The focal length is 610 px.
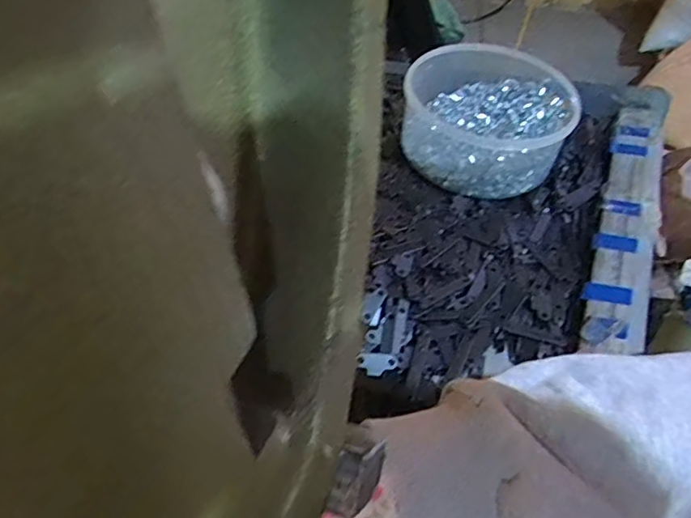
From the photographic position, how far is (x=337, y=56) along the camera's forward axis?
0.136 meters

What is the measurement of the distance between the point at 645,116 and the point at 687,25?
5.747ft

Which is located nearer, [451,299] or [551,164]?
[451,299]

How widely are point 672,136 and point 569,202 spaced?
1.508 metres

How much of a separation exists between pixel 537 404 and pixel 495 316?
145mm

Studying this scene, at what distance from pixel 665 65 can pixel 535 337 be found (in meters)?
2.111

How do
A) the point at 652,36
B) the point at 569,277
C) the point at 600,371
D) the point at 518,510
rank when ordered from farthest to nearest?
1. the point at 652,36
2. the point at 569,277
3. the point at 600,371
4. the point at 518,510

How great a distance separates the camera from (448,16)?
6.300 ft

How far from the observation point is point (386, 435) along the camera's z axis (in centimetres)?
30.1

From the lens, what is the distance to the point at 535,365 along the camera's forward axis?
0.349 meters

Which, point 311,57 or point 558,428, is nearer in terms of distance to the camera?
point 311,57

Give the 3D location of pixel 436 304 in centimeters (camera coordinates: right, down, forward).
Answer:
(6.6, 3.4, 44.7)

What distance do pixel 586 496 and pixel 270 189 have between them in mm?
226

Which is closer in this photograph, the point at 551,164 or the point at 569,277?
the point at 569,277

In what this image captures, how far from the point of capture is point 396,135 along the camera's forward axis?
1.965ft

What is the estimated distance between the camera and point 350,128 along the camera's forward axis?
14.1cm

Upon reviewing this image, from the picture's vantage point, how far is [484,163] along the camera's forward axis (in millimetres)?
525

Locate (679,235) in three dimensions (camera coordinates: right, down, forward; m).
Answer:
(0.495, -0.034, 0.905)

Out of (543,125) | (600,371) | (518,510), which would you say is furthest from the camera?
(543,125)

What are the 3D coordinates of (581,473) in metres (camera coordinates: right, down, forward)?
(0.113, 0.103, 0.292)

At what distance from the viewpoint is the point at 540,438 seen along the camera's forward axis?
29.6 centimetres

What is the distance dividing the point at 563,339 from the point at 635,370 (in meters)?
0.102

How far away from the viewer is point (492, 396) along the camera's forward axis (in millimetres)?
298
